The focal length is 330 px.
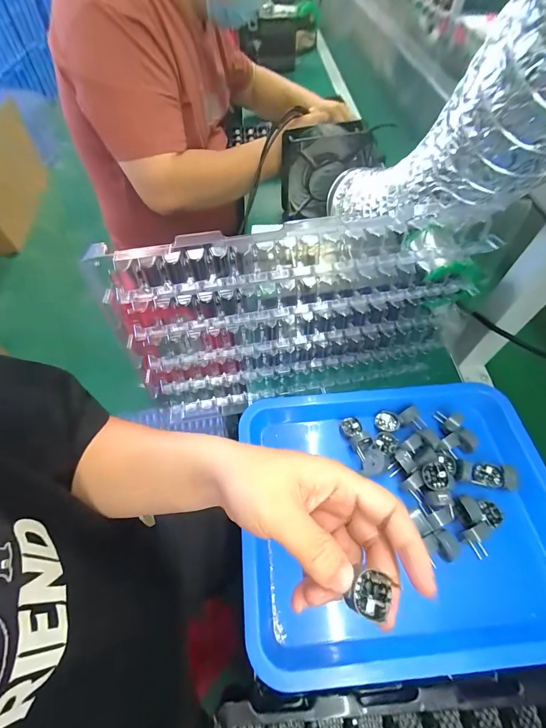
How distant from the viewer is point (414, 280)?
1.111 ft

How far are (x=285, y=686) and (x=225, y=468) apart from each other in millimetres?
192

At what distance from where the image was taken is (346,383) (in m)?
0.431

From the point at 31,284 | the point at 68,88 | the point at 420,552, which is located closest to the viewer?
the point at 420,552

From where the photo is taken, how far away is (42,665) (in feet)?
0.657

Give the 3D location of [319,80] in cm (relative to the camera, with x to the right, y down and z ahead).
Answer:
(15.6, -95.5, 109.6)

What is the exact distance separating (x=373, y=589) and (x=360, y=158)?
657 mm

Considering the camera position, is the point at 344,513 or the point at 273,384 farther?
the point at 273,384

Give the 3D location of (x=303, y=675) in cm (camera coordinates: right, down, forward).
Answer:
(2.5, 25.9, 27.0)

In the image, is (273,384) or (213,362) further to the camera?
(273,384)

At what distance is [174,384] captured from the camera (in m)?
0.388

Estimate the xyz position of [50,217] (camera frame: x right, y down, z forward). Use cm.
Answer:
(-112.7, -74.0, 165.0)

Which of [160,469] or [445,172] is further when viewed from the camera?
[445,172]

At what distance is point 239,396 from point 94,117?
51.3 cm

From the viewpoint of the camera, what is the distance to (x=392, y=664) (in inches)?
10.72

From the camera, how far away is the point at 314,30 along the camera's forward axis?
1126 millimetres

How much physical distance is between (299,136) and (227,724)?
743 mm

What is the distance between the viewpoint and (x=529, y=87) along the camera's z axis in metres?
0.209

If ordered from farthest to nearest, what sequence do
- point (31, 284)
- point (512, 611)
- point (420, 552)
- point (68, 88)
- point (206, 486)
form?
point (31, 284) → point (68, 88) → point (512, 611) → point (206, 486) → point (420, 552)

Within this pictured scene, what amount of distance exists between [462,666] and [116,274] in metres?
0.434

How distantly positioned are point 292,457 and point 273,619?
19.2 cm

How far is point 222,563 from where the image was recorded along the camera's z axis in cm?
43.9

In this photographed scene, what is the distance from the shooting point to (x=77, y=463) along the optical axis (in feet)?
0.944
